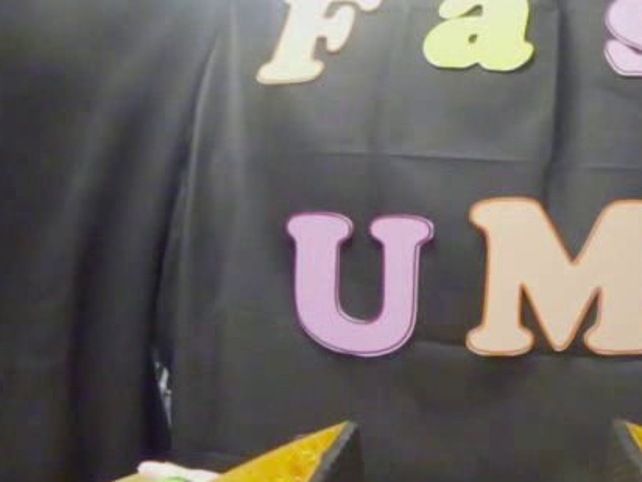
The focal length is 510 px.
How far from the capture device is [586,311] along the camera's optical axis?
774 mm

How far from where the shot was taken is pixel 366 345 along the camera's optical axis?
95.4 centimetres

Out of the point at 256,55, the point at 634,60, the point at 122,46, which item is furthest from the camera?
the point at 256,55

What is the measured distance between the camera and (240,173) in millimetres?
1160

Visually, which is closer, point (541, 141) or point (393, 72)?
point (541, 141)

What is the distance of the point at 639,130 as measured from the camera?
78.0 cm

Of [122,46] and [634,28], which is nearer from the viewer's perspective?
[634,28]

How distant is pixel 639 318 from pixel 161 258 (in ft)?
3.288

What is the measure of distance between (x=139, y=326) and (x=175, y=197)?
34.5 centimetres

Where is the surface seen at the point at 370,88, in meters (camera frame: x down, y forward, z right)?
(-0.375, 1.061, 0.090)

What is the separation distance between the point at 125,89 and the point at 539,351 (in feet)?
3.359

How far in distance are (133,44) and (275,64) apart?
36.9 centimetres

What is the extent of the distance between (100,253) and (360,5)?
87.4 cm

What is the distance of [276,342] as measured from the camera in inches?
41.15

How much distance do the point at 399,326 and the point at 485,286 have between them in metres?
0.183

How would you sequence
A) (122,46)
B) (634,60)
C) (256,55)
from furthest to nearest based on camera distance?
(256,55) → (122,46) → (634,60)

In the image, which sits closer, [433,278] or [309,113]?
[433,278]

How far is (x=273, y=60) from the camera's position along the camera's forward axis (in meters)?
1.212

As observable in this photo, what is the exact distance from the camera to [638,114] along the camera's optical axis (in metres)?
0.786

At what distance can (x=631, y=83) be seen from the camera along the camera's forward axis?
0.801 metres

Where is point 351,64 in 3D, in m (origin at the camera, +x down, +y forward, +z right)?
(-0.452, 1.101, 0.047)

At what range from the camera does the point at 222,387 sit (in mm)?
1090

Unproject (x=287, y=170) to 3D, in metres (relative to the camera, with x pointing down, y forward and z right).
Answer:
(-0.171, 1.110, -0.078)
